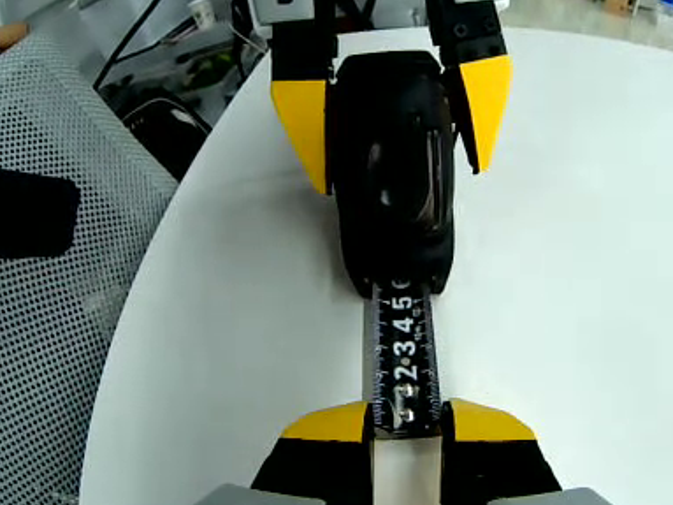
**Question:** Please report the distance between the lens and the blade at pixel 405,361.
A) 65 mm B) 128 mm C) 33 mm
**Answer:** B

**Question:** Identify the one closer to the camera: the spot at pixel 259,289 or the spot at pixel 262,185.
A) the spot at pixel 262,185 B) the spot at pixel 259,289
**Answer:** B

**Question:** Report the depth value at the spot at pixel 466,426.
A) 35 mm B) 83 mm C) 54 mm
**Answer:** B

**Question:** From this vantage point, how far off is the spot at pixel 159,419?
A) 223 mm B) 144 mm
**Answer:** B

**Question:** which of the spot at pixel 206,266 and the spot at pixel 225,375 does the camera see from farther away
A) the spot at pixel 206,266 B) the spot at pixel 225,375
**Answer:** A

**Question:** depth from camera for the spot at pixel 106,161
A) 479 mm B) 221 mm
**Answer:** B

